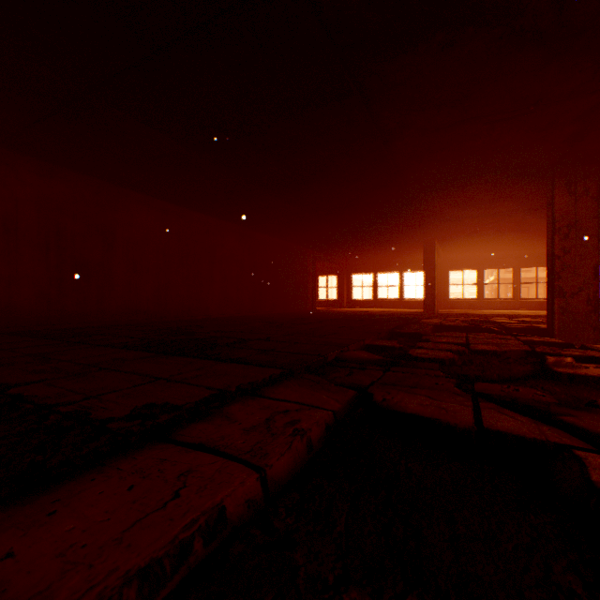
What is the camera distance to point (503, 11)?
227 cm

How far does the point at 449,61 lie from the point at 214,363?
342cm

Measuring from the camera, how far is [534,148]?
14.6 ft

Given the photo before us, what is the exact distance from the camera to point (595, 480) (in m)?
0.80

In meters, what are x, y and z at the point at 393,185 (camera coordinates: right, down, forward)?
(1.78, -2.19, 5.71)

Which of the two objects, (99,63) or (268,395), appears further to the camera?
(99,63)

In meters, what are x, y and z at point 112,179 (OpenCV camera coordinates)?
(-3.40, -2.19, 5.45)

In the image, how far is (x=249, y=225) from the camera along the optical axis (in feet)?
28.9

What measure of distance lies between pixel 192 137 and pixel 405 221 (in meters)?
6.18

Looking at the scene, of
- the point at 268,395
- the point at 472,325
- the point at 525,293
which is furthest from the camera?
the point at 525,293

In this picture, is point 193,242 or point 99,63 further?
point 193,242

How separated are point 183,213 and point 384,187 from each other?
15.1ft

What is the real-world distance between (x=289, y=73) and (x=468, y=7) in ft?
4.95

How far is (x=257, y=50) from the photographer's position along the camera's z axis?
2.62m

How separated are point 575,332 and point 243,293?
7530 millimetres

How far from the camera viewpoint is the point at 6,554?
0.58 m

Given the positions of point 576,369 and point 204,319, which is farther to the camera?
point 204,319

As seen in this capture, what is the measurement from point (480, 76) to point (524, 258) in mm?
13268

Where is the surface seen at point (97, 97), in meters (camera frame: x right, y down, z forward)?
(-2.20, -2.19, 3.25)

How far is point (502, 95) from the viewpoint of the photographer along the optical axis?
326 cm

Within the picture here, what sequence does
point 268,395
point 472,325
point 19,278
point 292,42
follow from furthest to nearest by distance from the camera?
point 472,325 > point 19,278 > point 292,42 > point 268,395

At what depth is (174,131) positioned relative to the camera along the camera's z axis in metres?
3.90

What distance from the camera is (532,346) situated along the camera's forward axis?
3121 millimetres
